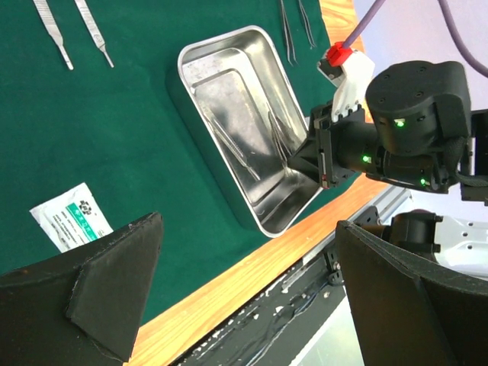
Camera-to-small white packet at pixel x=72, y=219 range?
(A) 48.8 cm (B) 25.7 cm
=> (B) 25.7 cm
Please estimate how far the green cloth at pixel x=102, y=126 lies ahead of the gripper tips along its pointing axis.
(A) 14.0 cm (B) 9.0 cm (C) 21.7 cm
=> (A) 14.0 cm
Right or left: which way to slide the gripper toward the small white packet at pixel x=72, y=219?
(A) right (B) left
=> (B) left
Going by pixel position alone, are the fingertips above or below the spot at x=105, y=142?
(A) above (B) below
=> (B) below
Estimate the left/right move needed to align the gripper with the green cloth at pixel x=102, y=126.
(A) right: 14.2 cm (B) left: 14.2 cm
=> (B) left: 14.2 cm
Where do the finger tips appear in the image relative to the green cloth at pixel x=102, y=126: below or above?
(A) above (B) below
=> (B) below
